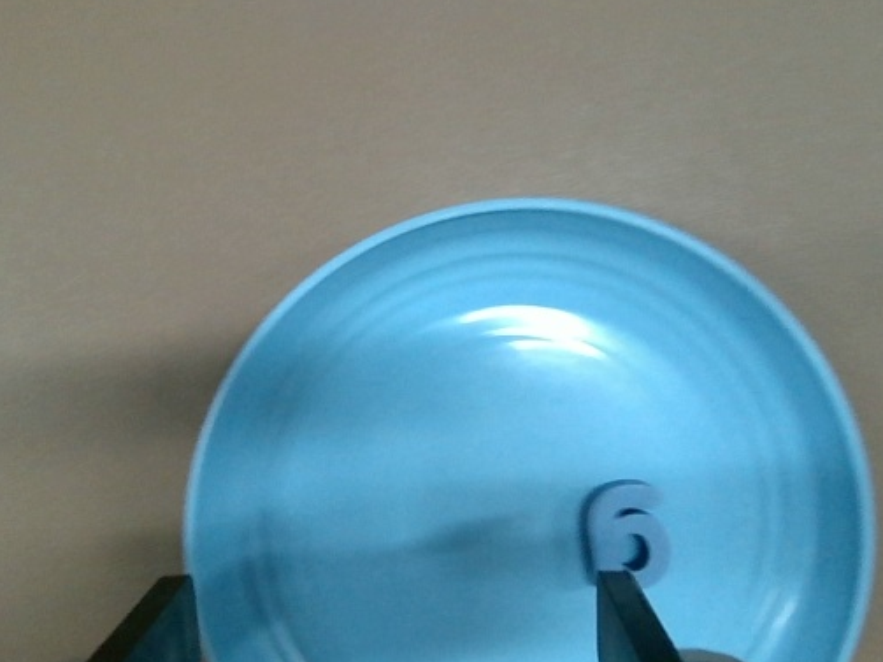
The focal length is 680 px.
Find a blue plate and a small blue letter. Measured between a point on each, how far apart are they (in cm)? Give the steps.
Blue plate: pixel (406, 402), depth ≈ 21.1 cm
Small blue letter: pixel (627, 529), depth ≈ 20.7 cm
Difference in the image plane ≈ 7.8 cm
Depth difference = 21.1 - 20.7 = 0.4 cm
Straight-line distance = sqrt(difference in the image plane^2 + depth difference^2) = sqrt(7.8^2 + 0.4^2) = 7.8 cm
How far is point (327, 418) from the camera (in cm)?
21.0
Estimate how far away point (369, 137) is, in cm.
21.2
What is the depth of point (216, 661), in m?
0.194
